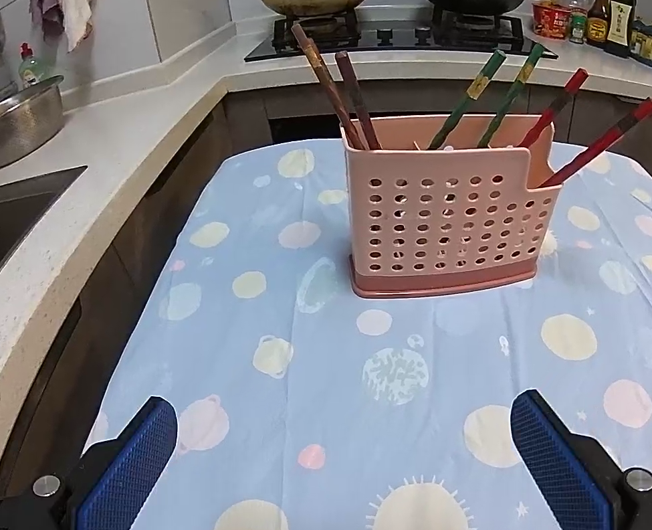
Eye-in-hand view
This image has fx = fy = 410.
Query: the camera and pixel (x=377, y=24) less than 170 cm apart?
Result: yes
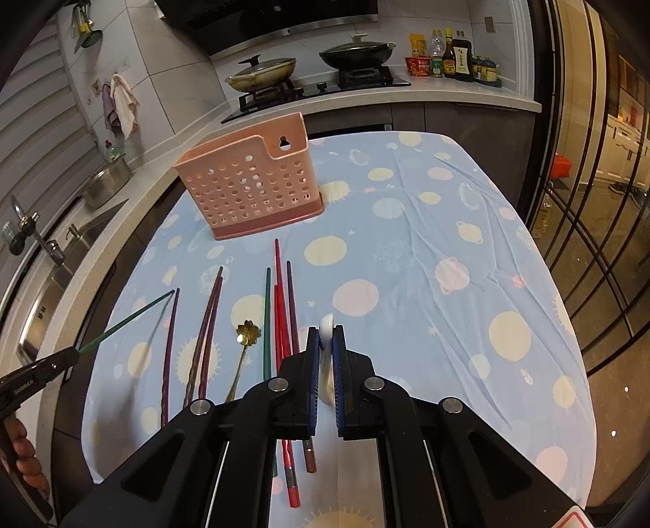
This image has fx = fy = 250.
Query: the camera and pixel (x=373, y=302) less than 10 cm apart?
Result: no
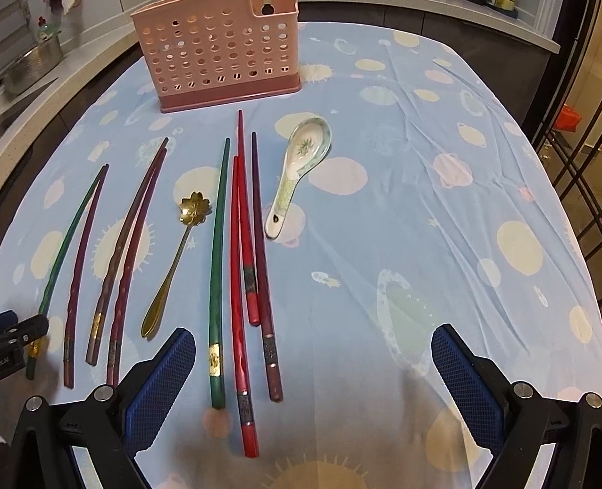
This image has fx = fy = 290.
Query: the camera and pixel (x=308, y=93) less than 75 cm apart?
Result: yes
